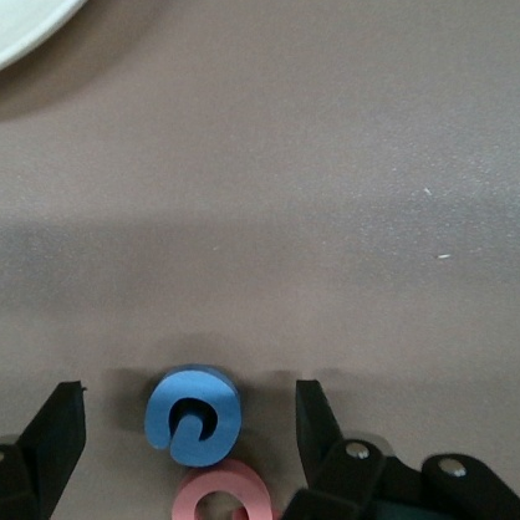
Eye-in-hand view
The correct sideways move for the gripper to avoid the pink letter located at 223,495 is to the left.
Considering only the image's vertical axis, the way the pink letter located at 223,495 lies from the blue round letter located at 192,414 is down.
